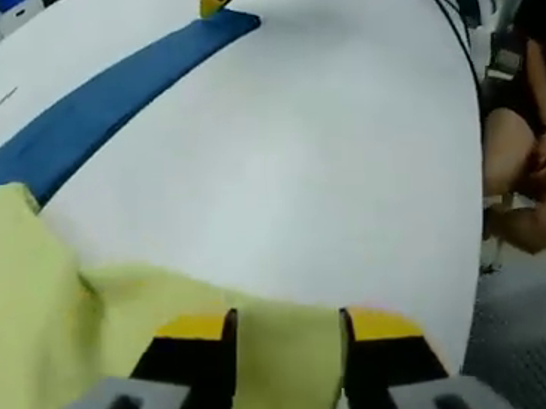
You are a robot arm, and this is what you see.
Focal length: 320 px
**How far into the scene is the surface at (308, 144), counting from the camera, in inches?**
Close to 7.9in.

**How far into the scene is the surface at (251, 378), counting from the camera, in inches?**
Close to 4.7in.

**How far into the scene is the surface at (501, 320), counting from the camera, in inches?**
Close to 4.5in.

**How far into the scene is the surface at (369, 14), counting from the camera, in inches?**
Close to 12.9in.

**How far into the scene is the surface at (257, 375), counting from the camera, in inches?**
Close to 4.8in.

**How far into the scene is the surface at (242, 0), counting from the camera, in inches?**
Close to 15.2in.

